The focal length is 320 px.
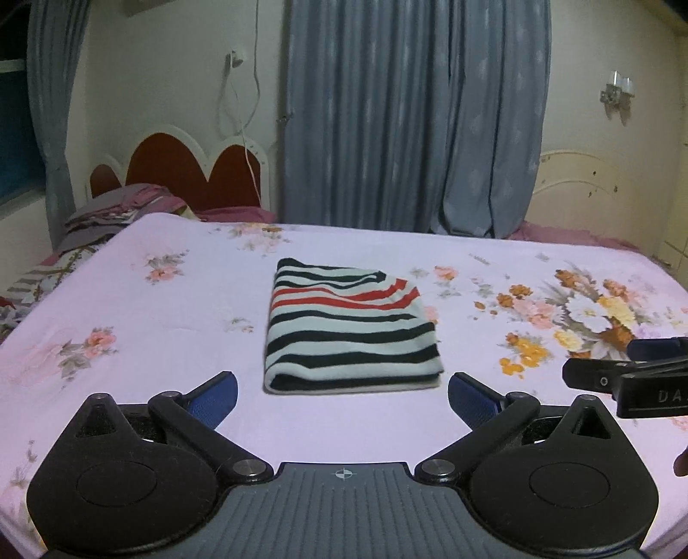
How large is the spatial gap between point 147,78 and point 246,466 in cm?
239.6

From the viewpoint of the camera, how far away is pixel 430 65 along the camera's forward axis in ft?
4.38

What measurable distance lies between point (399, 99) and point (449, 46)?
0.46 metres

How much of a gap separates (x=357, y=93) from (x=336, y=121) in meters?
0.19

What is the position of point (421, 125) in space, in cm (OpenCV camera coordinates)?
(38.9, -92.7, 151.9)

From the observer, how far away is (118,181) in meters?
1.72

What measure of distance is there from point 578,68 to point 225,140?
2.29 m

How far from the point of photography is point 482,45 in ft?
4.06

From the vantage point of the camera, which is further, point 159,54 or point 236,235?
point 159,54

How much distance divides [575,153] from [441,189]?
0.99m

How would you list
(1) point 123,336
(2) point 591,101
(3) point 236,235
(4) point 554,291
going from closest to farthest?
(1) point 123,336, (4) point 554,291, (3) point 236,235, (2) point 591,101

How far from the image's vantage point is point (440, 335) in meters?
0.45

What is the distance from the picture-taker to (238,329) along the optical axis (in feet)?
1.44

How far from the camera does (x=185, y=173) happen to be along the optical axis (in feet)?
5.61

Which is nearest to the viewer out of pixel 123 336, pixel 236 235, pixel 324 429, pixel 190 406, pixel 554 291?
pixel 190 406

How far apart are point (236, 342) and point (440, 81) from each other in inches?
65.28

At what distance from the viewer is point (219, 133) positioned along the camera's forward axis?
1.63 metres

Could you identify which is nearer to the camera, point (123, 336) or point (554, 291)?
point (123, 336)

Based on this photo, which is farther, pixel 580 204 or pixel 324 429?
pixel 580 204

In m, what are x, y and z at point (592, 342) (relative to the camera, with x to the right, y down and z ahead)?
(0.427, 0.078, 0.441)

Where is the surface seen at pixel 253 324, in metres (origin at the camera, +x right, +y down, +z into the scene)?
(-0.139, 0.038, 0.453)

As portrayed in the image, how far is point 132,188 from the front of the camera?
138.9 centimetres

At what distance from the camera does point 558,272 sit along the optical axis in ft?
2.18
